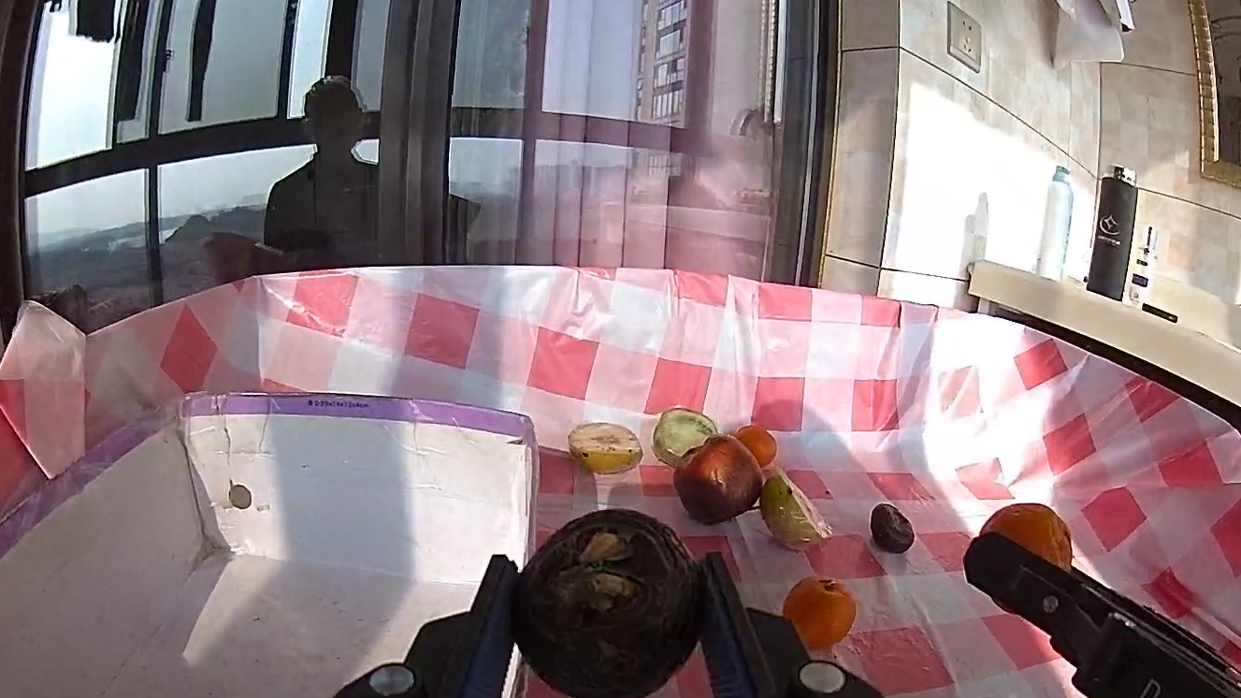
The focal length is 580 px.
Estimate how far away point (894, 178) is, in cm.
61.3
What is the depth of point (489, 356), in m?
0.495
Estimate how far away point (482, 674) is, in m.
0.086
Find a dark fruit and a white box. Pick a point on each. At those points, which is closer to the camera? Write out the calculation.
Dark fruit: at (604, 606), depth ≈ 10.5 cm
White box: at (353, 488), depth ≈ 32.7 cm
Comparison: 10.5 < 32.7
Closer to the camera: dark fruit
